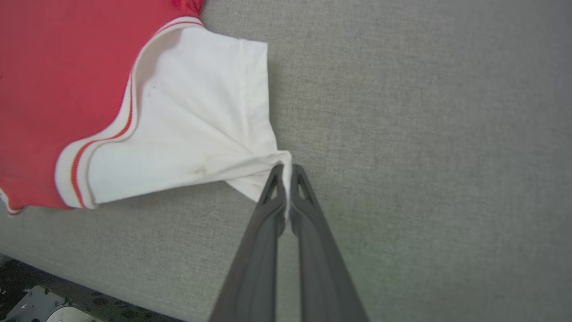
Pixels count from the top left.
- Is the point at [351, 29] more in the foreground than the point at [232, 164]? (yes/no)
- No.
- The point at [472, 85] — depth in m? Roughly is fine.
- Approx. 0.16 metres.
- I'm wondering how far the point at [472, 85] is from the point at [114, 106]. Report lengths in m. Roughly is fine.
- Approx. 0.28 metres.
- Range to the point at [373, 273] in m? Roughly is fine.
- Approx. 0.15 metres.
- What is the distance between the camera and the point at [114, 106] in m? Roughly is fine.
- Approx. 0.16 metres.
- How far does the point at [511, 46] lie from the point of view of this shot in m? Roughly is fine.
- Approx. 0.16 metres.
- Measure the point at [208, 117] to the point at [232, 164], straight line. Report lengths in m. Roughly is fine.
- Approx. 0.04 metres.
